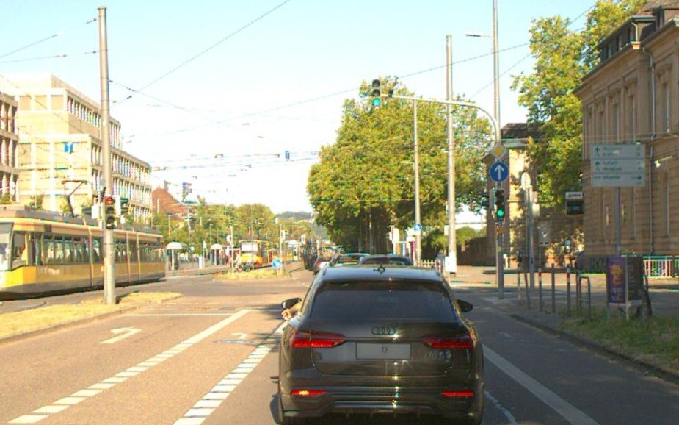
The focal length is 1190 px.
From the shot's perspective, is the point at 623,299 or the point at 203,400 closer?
the point at 203,400

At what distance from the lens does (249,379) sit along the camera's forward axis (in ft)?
47.3

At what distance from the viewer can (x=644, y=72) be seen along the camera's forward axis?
55.2 metres

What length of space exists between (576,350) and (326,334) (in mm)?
9594

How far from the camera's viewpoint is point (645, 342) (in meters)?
17.4

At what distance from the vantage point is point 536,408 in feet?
38.8

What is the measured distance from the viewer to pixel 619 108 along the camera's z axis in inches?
2335

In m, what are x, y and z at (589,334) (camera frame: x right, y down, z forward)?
(4.25, 1.98, 19.95)

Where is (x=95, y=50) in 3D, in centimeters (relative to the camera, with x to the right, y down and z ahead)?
(-742, -467, 3641)

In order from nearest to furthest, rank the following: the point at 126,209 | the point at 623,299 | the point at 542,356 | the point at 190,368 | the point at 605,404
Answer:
the point at 605,404
the point at 190,368
the point at 542,356
the point at 623,299
the point at 126,209

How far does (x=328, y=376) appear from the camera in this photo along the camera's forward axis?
32.0ft

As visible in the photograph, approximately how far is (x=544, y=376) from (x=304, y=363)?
228 inches

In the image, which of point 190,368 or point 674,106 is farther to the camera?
point 674,106

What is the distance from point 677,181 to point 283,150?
55.9 ft

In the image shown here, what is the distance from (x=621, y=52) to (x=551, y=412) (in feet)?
157

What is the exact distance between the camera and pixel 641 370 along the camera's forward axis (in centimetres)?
1538

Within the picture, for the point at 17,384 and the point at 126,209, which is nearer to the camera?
the point at 17,384

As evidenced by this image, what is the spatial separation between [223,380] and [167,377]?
0.80 meters

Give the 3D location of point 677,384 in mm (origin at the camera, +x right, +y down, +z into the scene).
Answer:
(3978, 1919, 13781)

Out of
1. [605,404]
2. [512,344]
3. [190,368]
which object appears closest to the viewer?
[605,404]

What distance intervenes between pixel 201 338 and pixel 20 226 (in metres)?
25.7

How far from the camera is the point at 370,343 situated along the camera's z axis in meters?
9.90

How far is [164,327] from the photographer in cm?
2463
